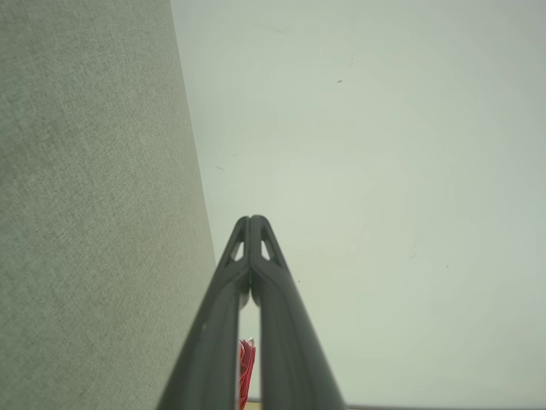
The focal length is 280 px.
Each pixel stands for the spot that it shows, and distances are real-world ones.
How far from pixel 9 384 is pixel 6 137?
4.96 inches

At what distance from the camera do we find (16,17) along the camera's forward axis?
12.4cm

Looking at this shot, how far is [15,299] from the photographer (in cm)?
12.4

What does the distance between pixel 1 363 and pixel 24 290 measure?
3.6cm

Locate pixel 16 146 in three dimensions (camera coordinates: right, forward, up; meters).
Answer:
(-0.130, 0.125, 0.030)

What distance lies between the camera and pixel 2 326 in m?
0.117

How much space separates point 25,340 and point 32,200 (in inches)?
2.99

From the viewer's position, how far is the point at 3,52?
0.388 ft

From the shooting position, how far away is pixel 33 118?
0.134m

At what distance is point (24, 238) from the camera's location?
13.0cm

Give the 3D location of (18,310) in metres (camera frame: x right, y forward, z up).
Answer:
(-0.132, 0.125, -0.055)

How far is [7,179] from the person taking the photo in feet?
0.397

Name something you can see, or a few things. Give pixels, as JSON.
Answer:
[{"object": "red garment", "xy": [246, 364]}]

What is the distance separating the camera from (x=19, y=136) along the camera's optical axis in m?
0.127
